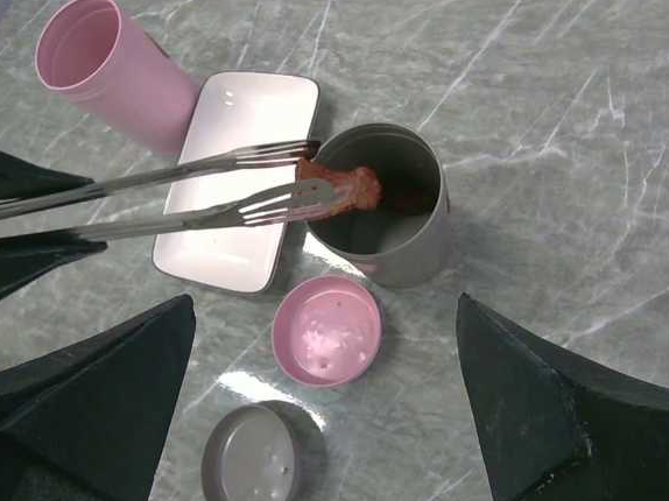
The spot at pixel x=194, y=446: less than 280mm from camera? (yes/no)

No

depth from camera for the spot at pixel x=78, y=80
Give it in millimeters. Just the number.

507

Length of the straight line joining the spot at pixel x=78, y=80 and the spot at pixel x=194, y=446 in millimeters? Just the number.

422

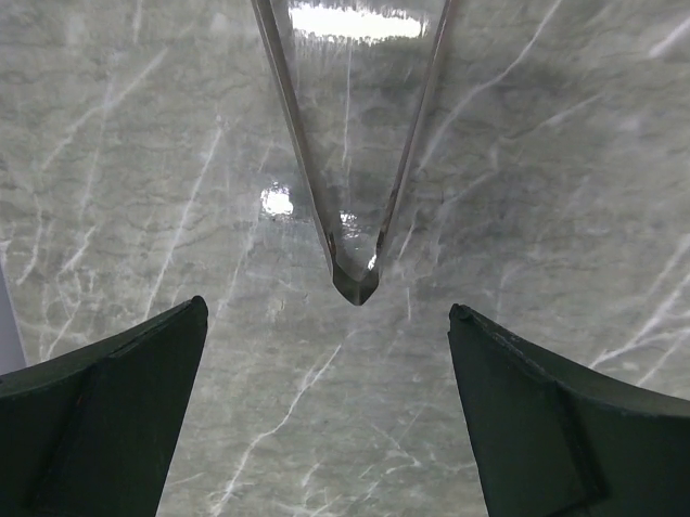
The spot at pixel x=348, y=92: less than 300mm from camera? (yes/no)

Yes

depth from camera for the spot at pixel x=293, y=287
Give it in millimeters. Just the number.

231

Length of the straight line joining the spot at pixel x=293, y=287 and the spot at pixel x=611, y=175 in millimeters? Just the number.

163

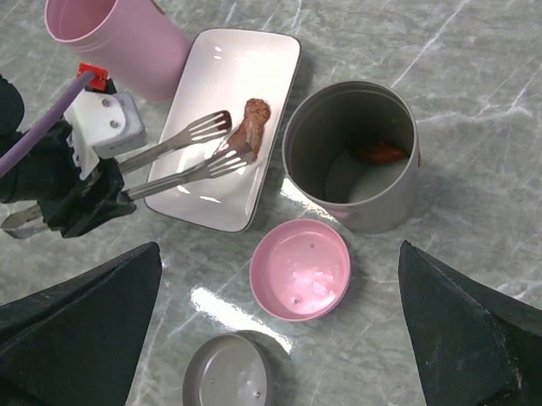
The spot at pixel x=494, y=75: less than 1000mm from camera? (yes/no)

Yes

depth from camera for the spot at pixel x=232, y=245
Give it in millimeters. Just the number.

507

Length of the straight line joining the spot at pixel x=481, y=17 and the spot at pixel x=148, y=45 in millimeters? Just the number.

385

